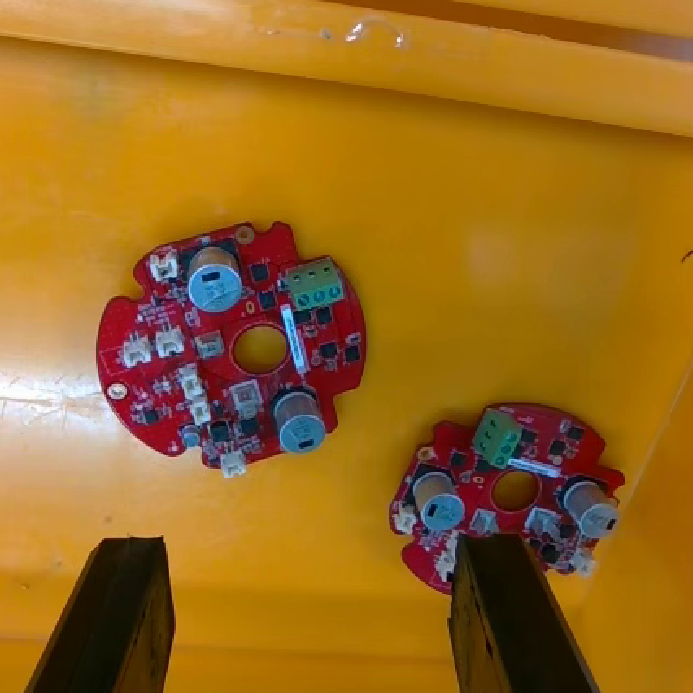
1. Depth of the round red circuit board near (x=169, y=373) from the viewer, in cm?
21.5
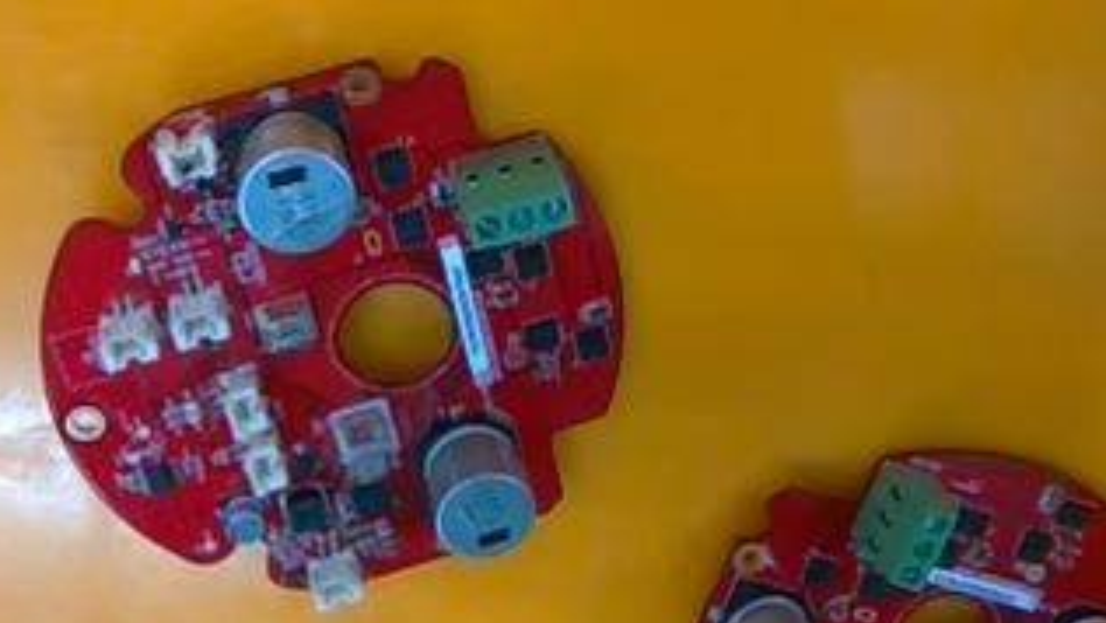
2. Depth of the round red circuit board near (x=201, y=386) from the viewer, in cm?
21.5
